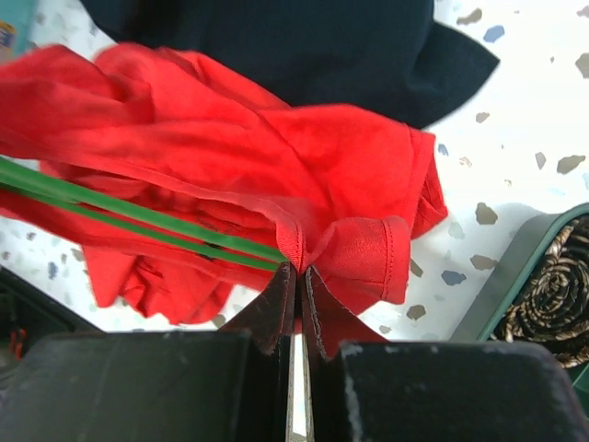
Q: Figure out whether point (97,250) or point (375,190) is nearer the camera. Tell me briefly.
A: Point (375,190).
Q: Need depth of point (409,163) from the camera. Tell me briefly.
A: Close to 268 mm.
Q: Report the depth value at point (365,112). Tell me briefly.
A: Around 270 mm.
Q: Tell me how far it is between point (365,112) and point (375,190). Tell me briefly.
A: ~58 mm
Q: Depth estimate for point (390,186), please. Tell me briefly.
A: Looks like 276 mm.
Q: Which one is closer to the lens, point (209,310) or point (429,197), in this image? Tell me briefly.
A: Looks like point (429,197).
